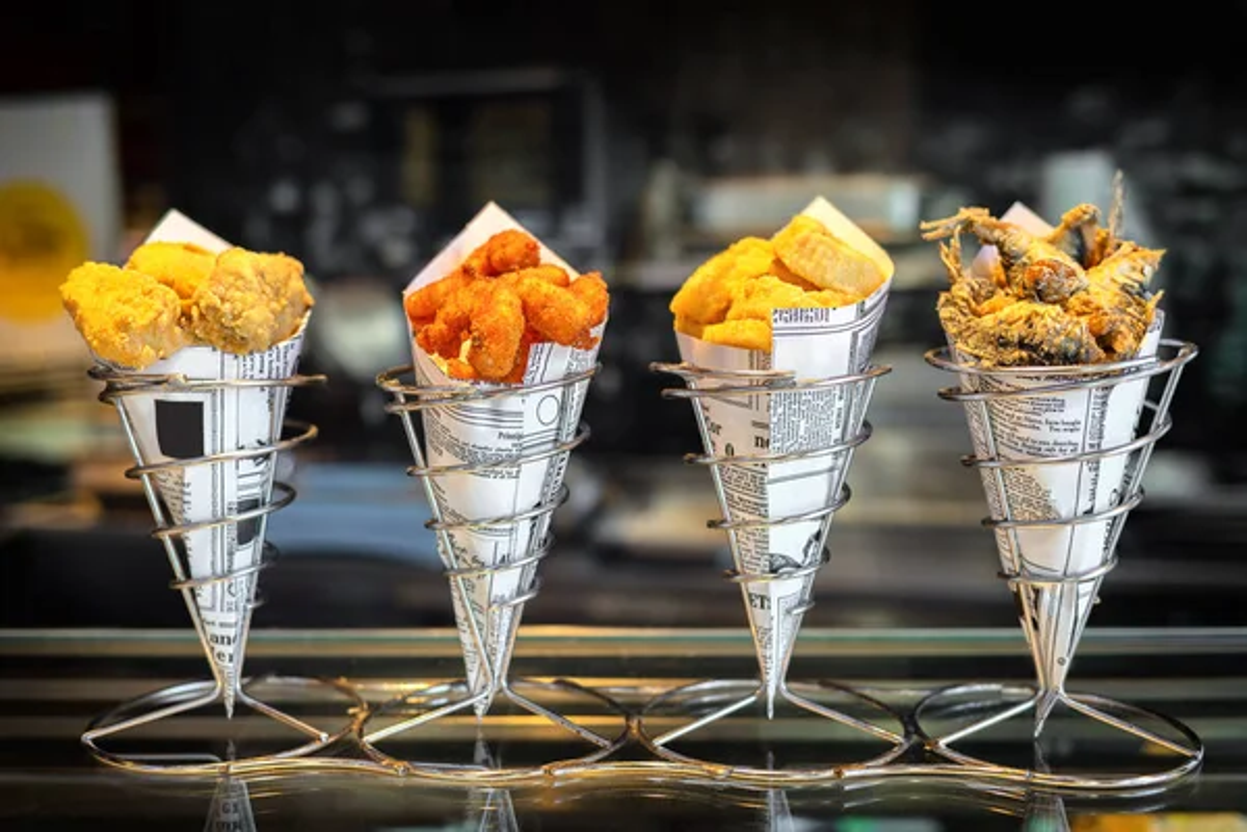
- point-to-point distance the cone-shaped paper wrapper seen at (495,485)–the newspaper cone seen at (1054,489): 25 cm.
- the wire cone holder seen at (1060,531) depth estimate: 87 cm.
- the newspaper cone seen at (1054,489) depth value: 86 cm.
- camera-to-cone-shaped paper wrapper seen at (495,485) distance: 88 cm.
